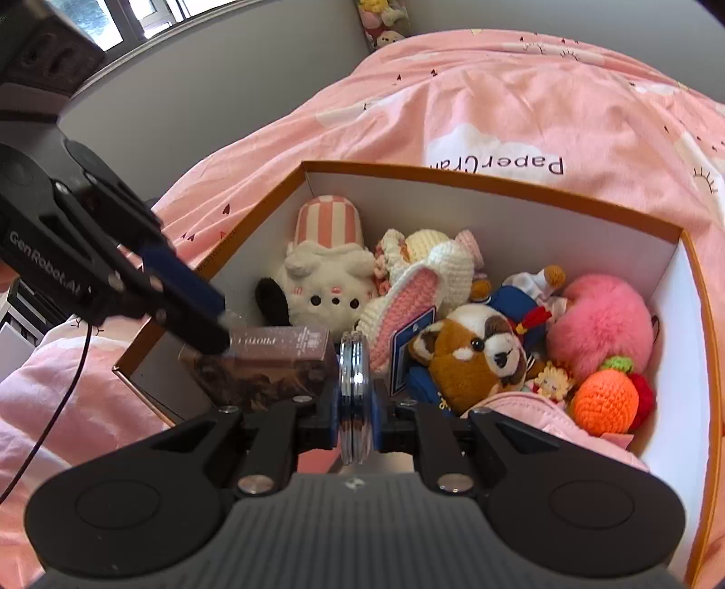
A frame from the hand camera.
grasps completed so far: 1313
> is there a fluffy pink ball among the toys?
yes, there's a fluffy pink ball on the right side of the box.
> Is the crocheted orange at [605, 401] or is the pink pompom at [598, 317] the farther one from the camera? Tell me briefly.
The pink pompom is further away.
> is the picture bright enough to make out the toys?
yes, it's well lit and the toys are easy to make out.
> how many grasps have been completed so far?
1313 grasps have been completed so far.
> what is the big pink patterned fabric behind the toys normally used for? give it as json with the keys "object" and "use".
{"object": "pink patterned bedding", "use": "covering a bed"}
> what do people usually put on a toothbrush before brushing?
toothpaste
